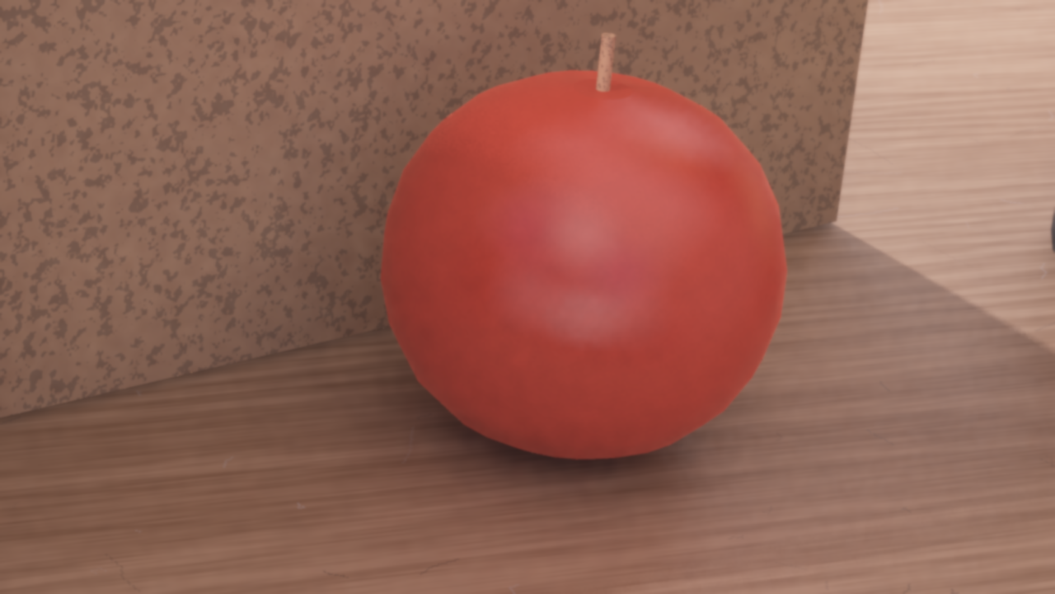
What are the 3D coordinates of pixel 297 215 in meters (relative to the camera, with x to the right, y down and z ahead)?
(-0.044, -0.015, 0.604)

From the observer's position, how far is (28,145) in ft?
1.83

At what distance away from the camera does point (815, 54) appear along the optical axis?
680mm

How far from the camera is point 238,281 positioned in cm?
60.0

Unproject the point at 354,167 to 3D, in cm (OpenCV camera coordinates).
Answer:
(-3.3, -2.5, 60.8)

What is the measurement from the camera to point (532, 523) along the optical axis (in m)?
0.56

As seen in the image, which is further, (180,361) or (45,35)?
(180,361)

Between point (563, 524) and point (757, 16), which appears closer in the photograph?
point (563, 524)

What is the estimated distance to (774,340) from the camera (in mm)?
643

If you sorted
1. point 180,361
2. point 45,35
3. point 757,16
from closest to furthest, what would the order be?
point 45,35
point 180,361
point 757,16

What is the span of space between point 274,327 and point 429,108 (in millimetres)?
52

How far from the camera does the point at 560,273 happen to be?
54.5 centimetres

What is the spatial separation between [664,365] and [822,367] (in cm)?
8.9

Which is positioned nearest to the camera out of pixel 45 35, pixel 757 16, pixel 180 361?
pixel 45 35

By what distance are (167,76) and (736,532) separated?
0.427ft

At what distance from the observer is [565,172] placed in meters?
0.55

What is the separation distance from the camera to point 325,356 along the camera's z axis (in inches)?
24.24

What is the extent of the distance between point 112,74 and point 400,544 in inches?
3.87

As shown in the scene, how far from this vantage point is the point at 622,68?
64.5cm

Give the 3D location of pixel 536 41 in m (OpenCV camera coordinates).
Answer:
(0.002, -0.050, 0.627)

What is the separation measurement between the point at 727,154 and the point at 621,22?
0.273 feet

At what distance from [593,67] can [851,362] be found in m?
0.08
